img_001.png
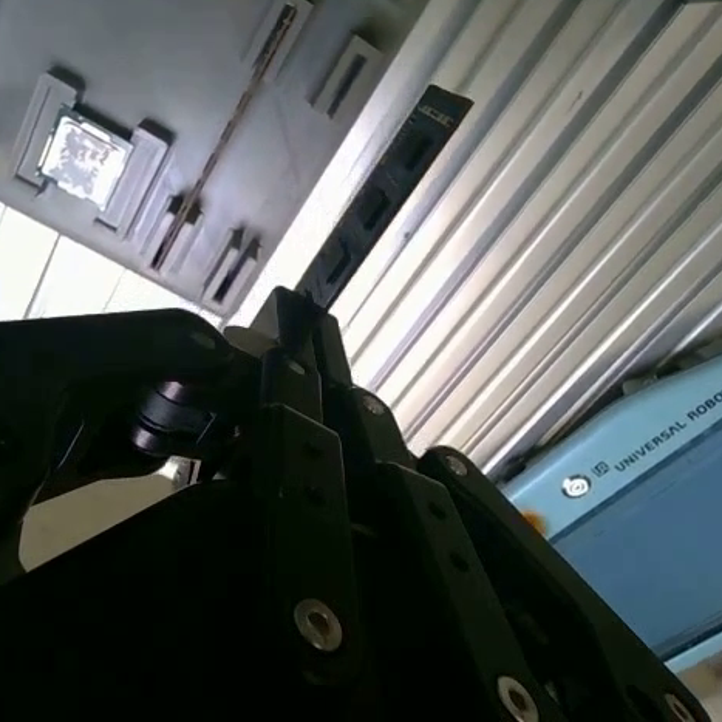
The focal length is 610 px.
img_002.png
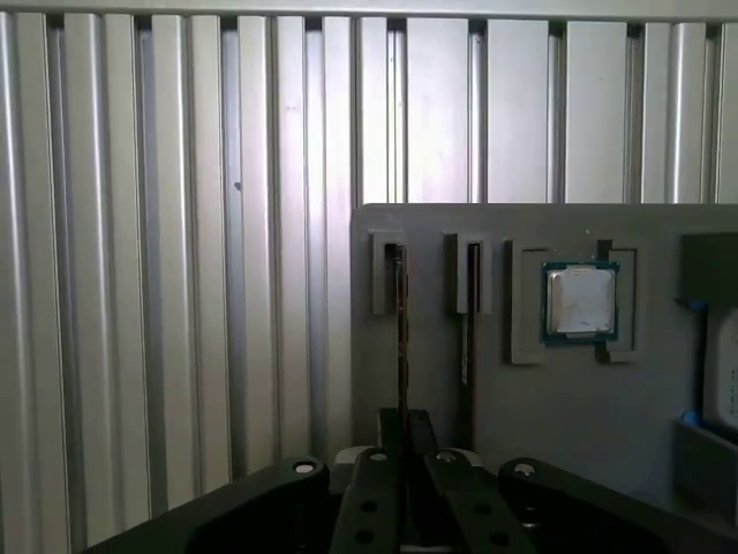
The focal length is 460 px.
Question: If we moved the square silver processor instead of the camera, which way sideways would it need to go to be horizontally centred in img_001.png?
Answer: right

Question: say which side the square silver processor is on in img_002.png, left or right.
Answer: right

